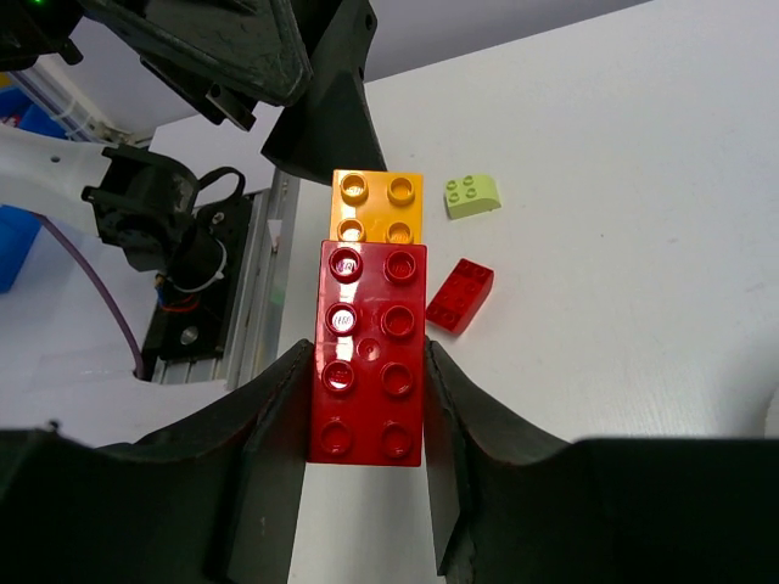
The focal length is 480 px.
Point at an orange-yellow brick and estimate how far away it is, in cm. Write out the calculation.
Location: (377, 206)
Endpoints: (332, 204), (421, 208)
Apparent size = √((421 − 332)² + (208 − 204)²) = 89 px
Real size ≈ 3.1 cm
Distance from the camera = focal length × real size / apparent size = 480 × 3.1 / 89 = 16.7 cm
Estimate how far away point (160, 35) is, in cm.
15.7
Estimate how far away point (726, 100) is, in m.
0.429
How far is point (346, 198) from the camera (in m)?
0.162
